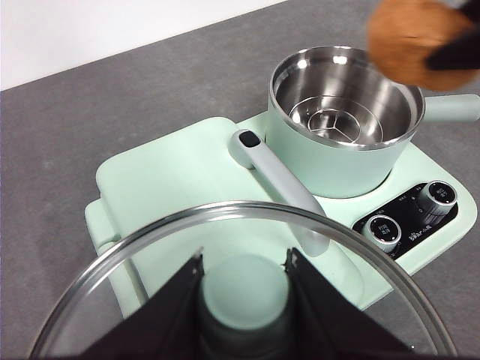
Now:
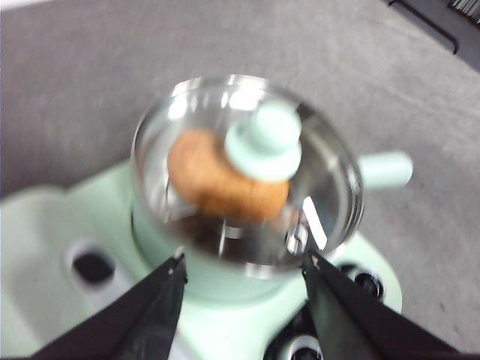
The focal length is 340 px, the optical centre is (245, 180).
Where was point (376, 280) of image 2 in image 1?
[447, 187]
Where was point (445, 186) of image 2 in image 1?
out of view
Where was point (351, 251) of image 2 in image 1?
[430, 175]
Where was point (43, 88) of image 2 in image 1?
[208, 80]
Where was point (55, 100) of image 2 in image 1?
[215, 87]
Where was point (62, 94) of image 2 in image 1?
[220, 83]
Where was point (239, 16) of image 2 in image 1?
[346, 25]
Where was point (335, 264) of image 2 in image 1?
[415, 182]
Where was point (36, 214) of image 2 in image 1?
[215, 127]
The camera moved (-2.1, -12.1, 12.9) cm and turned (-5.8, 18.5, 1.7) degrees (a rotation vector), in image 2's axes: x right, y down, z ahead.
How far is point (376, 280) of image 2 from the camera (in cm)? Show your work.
Same point in image 1: (447, 187)
Lens distortion: small
Corrected for the turn = (447, 187) rotated by (5.8, -18.5, -1.7) degrees = (319, 150)
Parallax in y = 150 - 280 = -130 px
Pixels from centre = 150 - 180 = -30 px
Depth = (focal length × move down - pixels from centre × move ahead) / parallax = (340 × (-12.1) - (-30) × 12.9) / (-130) = (-4114 - (-387)) / (-130) = -3727 / (-130) = 28.7 cm
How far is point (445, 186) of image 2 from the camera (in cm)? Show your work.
Same point in image 1: out of view, so can't triangulate
Depth by eye ≈ 48.5 cm
